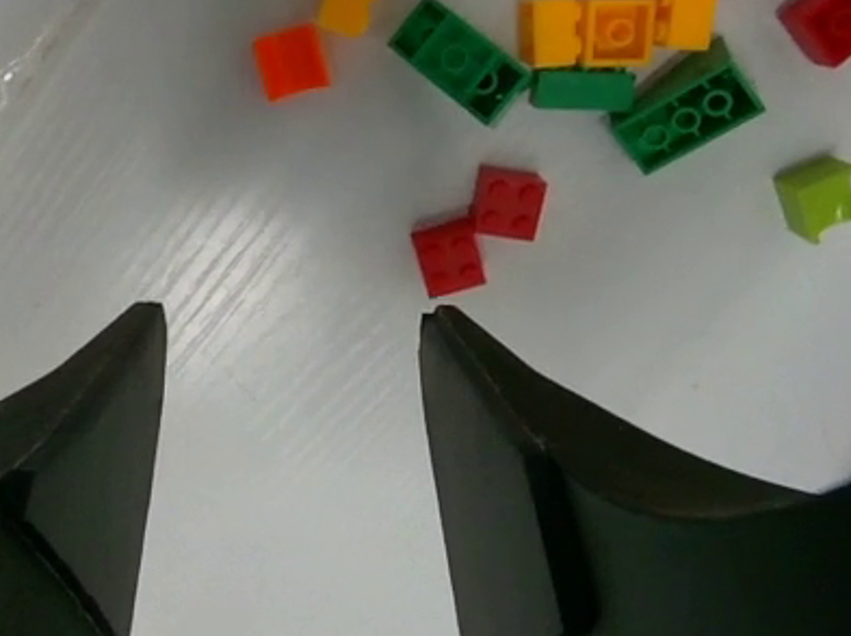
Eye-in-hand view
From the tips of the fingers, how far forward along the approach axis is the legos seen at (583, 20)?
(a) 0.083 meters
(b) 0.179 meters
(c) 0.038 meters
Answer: a
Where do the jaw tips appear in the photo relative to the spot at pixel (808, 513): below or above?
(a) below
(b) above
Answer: b
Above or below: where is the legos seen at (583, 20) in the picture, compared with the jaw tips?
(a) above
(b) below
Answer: a
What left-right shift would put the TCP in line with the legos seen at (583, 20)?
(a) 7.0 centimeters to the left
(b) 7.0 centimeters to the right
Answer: b
